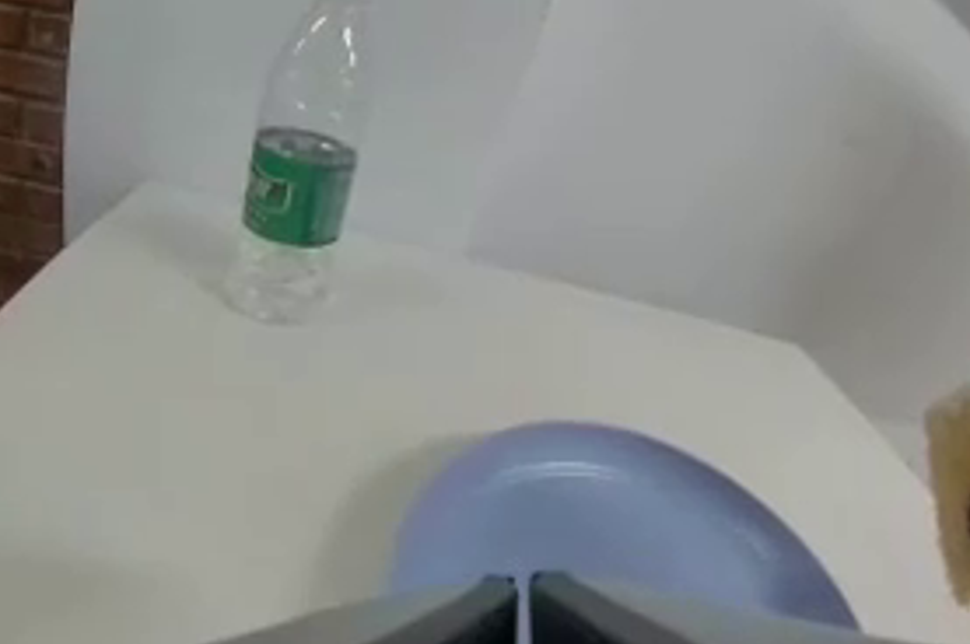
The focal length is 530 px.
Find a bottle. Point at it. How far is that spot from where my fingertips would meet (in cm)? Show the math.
Where the fingertips would meet: pixel (516, 566), depth ~ 11.0 cm
Bottle: pixel (316, 85), depth ~ 26.7 cm
Ahead = object depth - fingertip depth = 26.7 - 11.0 = 15.7 cm
Right of the fingertips ~ -9.7 cm
Down from the fingertips ~ -18.4 cm
Distance = sqrt(ahead**2 + right**2 + down**2) = sqrt(15.7**2 + (-9.7)**2 + (-18.4)**2) = 26.1 cm
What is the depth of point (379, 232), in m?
0.502
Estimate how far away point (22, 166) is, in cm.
57.3
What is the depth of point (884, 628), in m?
0.271
